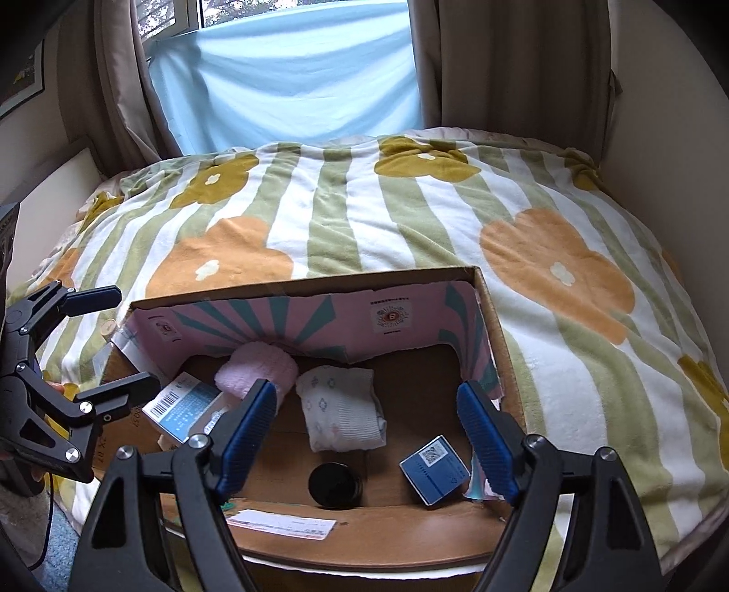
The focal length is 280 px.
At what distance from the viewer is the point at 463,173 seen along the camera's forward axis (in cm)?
50.9

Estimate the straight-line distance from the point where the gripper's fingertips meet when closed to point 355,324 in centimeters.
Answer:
8.4

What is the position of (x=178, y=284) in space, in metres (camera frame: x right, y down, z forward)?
(-0.284, -0.039, 0.360)

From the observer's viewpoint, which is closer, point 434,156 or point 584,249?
point 584,249

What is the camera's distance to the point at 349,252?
14.48 inches

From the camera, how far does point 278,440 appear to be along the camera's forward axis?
0.703ft

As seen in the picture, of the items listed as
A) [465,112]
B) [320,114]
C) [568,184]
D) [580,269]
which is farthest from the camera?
[320,114]

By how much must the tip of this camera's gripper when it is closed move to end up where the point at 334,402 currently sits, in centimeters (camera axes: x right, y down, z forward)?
(-2.2, 3.1, 6.4)

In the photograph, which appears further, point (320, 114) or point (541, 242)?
point (320, 114)

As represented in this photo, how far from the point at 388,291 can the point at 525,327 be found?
0.579 ft

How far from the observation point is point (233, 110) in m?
0.842

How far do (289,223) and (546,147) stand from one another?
773 mm

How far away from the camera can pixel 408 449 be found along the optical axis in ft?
0.643

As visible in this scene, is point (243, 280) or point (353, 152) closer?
point (243, 280)

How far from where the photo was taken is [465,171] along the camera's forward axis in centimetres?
51.4

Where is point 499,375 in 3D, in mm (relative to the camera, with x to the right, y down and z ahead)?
(71, 35, 131)

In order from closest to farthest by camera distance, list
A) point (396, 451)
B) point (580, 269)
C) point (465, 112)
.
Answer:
1. point (396, 451)
2. point (580, 269)
3. point (465, 112)

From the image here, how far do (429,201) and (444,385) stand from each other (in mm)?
341

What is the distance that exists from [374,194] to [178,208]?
0.481 m

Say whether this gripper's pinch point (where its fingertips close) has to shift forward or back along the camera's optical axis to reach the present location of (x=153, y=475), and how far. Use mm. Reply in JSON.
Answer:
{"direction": "back", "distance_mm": 76}

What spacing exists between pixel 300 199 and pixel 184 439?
0.472 meters

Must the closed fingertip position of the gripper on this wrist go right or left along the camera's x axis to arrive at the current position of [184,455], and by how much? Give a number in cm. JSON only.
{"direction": "left", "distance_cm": 5.3}

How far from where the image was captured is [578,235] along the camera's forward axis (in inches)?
14.65

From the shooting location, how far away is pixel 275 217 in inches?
18.13

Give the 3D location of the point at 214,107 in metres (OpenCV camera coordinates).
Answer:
(-0.624, -0.848, 0.813)

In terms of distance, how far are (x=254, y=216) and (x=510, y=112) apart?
0.808 meters

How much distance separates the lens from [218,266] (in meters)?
0.373
